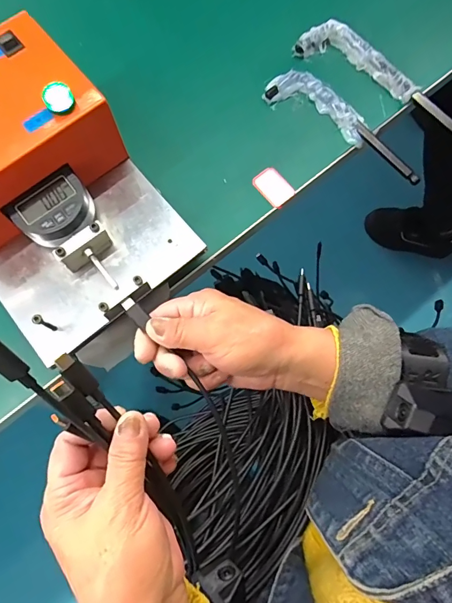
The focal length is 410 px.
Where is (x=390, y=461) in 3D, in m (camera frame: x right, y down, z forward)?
(0.095, 0.092, 0.235)

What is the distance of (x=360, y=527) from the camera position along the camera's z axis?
215mm

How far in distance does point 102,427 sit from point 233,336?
0.096 m

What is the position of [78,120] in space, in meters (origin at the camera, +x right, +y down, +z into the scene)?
(-0.101, -0.123, 0.277)

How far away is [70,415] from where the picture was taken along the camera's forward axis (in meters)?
0.212

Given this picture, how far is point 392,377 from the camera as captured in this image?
0.889 feet

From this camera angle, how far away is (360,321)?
0.960 feet

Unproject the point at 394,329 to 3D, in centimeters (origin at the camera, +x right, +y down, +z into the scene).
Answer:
(11.7, 1.9, 28.1)

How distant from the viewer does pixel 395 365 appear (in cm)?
27.3

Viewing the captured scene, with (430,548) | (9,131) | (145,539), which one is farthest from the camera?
(9,131)

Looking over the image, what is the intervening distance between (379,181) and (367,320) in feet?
2.840

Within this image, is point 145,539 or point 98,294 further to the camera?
point 98,294

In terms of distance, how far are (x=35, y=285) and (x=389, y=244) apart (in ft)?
3.433

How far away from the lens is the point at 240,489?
335 millimetres

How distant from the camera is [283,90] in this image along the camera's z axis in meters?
0.378

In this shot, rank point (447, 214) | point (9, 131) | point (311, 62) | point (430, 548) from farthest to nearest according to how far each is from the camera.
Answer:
point (447, 214) → point (311, 62) → point (9, 131) → point (430, 548)

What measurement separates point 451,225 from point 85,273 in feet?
3.301

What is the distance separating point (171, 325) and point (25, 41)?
229 mm

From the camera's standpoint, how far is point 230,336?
26.5 centimetres

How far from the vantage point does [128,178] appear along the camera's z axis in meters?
0.335

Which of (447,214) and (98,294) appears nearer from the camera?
(98,294)

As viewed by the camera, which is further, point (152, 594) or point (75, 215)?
point (75, 215)

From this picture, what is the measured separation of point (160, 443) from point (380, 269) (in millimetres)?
1105
